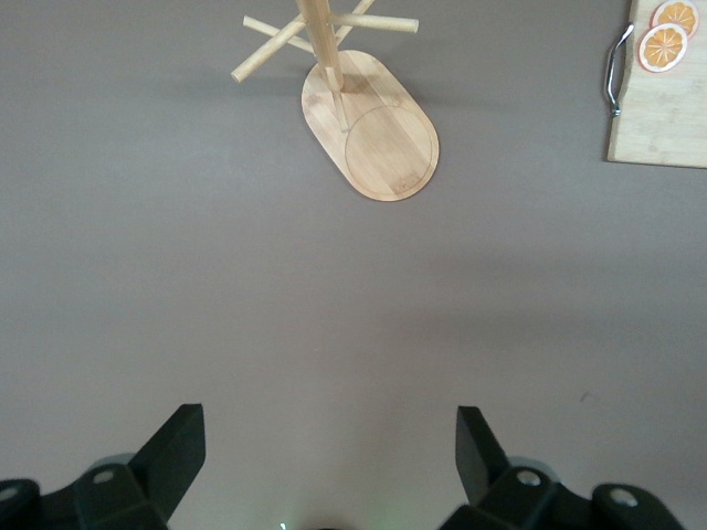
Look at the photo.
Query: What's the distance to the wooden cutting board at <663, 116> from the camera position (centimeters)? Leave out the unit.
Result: 57.1
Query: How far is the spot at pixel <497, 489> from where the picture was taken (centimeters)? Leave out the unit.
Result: 10.2
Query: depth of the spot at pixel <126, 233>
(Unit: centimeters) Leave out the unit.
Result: 62.5
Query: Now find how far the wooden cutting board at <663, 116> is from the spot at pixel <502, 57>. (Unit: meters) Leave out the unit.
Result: 0.230
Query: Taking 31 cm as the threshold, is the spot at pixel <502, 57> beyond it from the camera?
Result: yes
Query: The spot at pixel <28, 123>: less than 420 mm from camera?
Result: no
